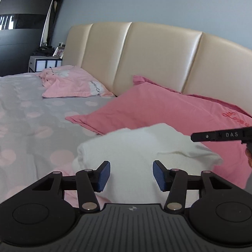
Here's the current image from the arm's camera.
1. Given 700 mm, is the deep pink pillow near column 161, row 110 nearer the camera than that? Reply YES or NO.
YES
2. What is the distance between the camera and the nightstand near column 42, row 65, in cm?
132.6 cm
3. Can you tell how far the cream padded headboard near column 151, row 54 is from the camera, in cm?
71.9 cm
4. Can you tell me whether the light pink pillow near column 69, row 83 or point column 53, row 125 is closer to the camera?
point column 53, row 125
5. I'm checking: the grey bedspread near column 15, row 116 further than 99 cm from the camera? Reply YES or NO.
NO
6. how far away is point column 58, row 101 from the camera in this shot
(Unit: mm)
708 mm
